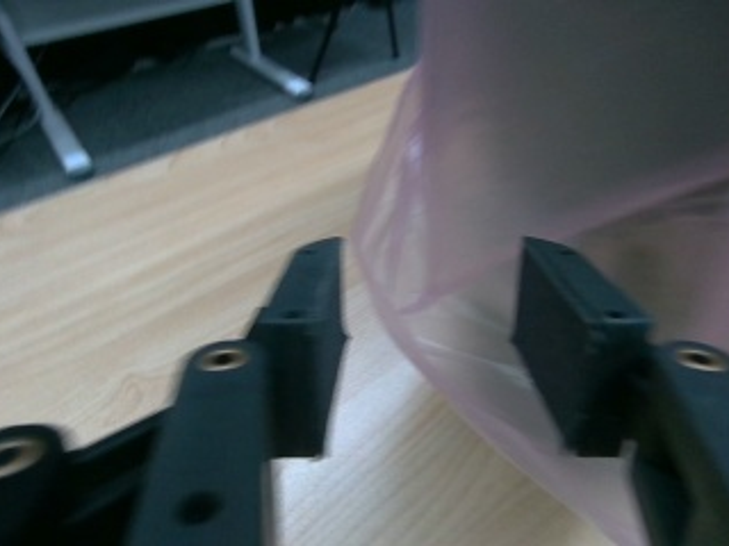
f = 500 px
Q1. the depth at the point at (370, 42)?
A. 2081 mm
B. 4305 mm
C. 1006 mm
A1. A

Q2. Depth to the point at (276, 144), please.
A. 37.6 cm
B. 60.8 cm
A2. A

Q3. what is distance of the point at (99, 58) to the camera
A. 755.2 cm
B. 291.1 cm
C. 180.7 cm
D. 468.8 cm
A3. C

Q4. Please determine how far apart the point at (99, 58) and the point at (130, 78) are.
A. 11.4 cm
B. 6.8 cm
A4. A

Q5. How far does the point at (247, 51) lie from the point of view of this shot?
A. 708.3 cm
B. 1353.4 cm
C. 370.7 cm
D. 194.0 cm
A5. D

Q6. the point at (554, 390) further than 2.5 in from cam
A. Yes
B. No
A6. A

